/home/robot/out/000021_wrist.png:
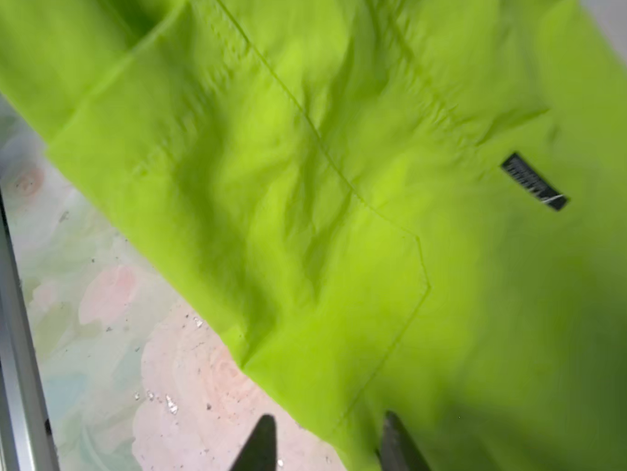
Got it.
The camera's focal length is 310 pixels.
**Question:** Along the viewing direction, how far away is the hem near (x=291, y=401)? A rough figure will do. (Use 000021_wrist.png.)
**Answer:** 15 centimetres

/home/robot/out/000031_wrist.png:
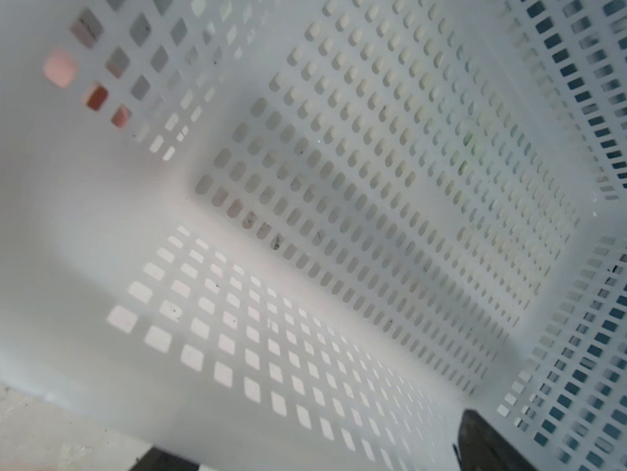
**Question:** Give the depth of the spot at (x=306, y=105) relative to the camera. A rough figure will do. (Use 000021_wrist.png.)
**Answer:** 13 centimetres

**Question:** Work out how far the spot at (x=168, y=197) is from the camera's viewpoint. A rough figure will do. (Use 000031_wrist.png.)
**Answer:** 16 centimetres

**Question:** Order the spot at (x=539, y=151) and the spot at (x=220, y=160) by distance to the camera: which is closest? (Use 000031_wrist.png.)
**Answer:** The spot at (x=220, y=160)

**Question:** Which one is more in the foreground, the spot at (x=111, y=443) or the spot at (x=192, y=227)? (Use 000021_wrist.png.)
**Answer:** The spot at (x=192, y=227)

